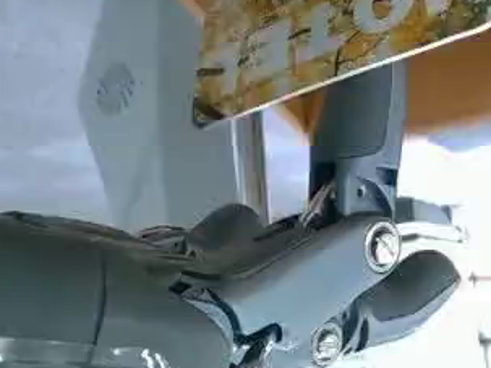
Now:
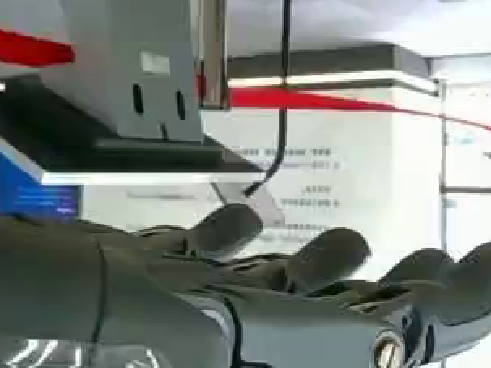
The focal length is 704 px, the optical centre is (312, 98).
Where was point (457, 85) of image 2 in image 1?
[480, 229]
